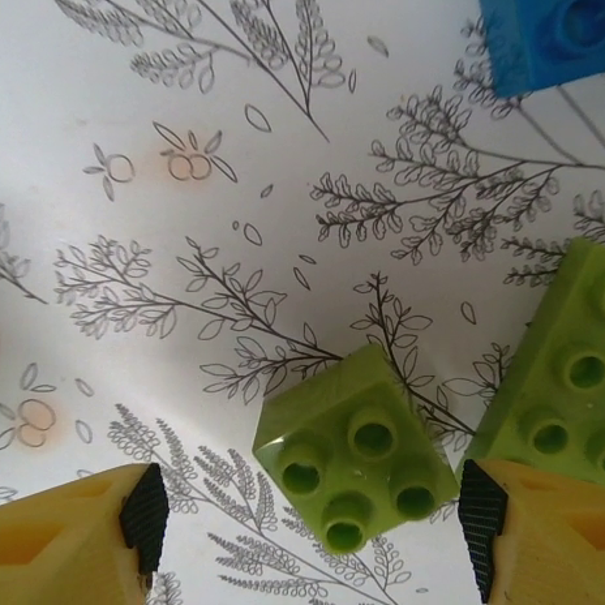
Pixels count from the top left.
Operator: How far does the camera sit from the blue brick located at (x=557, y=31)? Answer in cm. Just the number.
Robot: 7.6
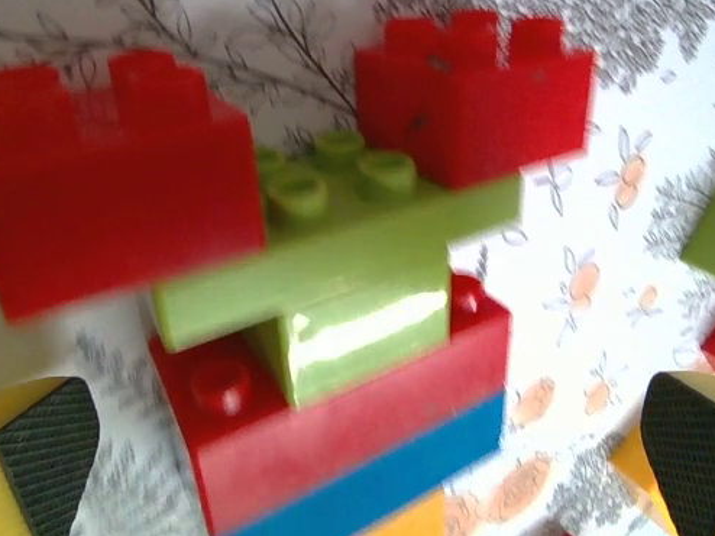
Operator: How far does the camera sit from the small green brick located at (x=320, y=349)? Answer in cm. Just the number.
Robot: 8.7
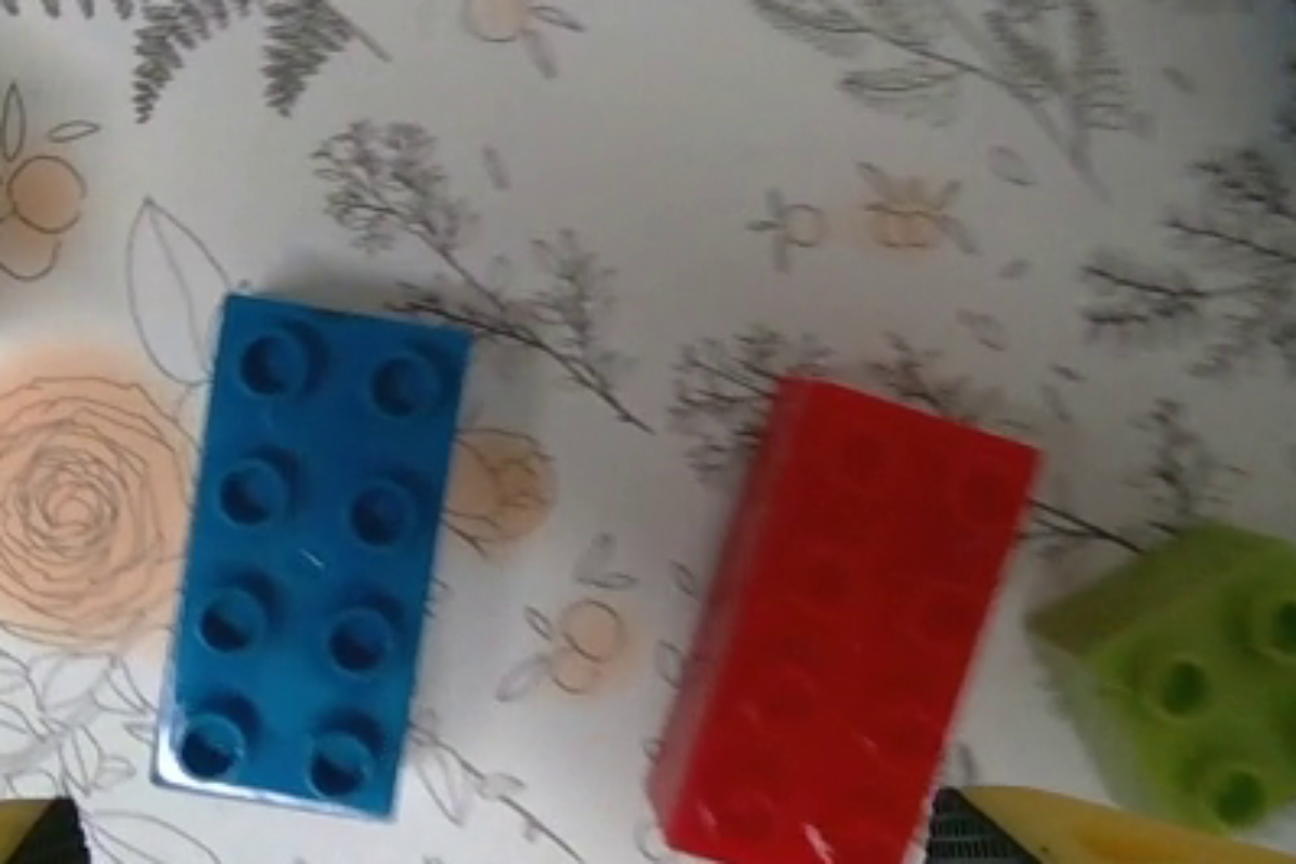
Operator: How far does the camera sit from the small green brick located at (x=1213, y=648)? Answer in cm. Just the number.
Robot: 16.2
